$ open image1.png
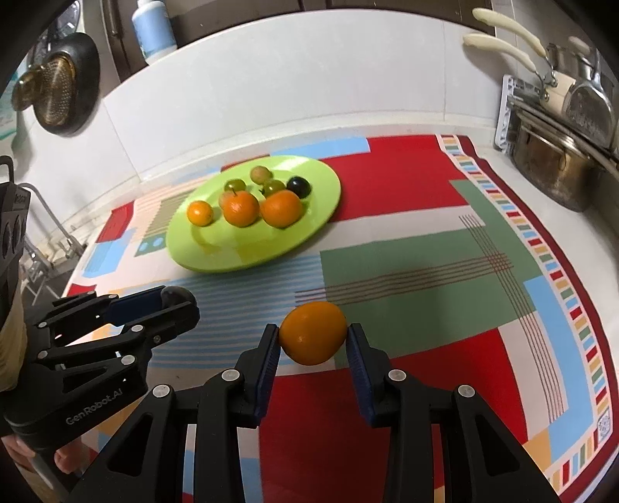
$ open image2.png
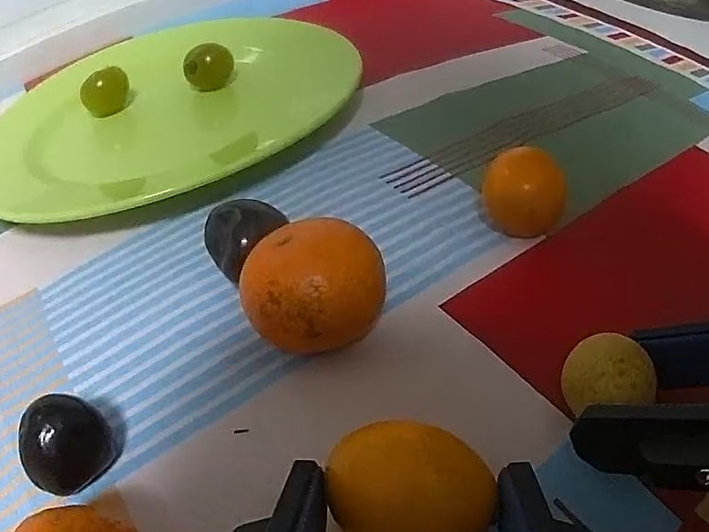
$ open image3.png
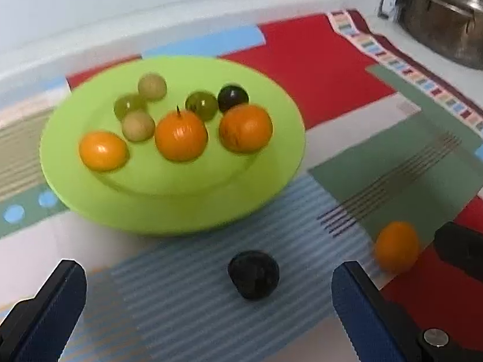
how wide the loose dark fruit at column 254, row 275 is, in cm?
Probably around 2.8 cm.
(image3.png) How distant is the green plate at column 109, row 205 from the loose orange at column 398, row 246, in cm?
Best guess: 18.9 cm.
